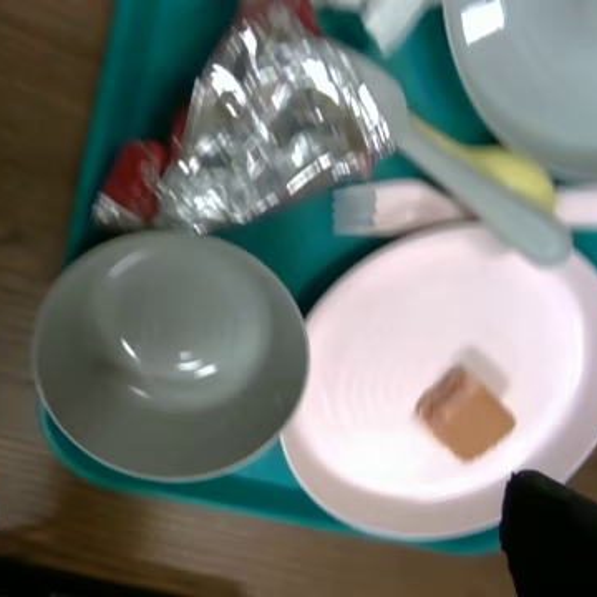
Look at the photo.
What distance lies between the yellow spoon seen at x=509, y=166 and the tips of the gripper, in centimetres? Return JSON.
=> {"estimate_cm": 21.3}
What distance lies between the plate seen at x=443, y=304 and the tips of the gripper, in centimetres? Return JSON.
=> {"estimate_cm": 21.6}
